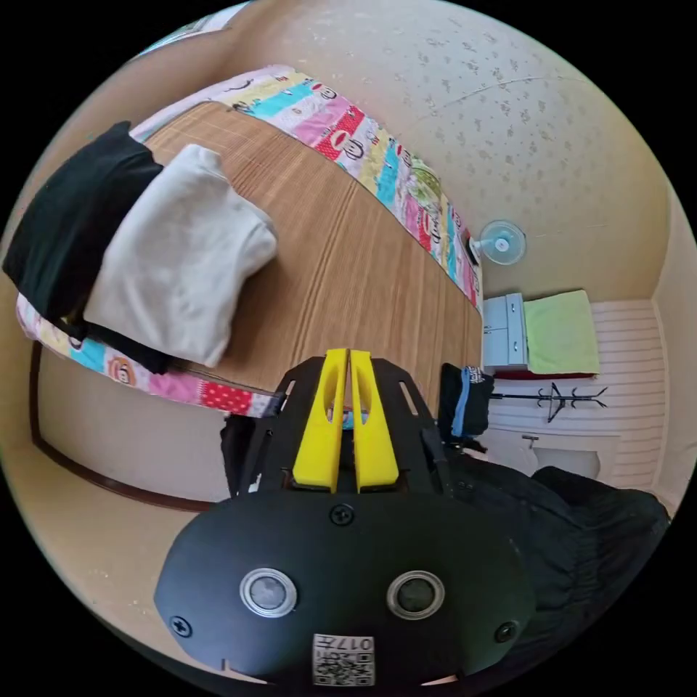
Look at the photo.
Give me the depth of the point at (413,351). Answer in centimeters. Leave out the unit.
73.8
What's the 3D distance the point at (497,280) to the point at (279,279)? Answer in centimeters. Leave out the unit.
217.2
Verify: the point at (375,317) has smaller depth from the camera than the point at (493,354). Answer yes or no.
yes
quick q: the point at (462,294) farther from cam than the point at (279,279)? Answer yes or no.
yes
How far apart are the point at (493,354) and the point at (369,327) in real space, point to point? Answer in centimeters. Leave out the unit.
188.0
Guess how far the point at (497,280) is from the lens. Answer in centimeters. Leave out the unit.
169.5
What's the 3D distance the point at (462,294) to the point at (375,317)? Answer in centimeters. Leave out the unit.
77.5
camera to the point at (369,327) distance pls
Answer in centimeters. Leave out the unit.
60.0
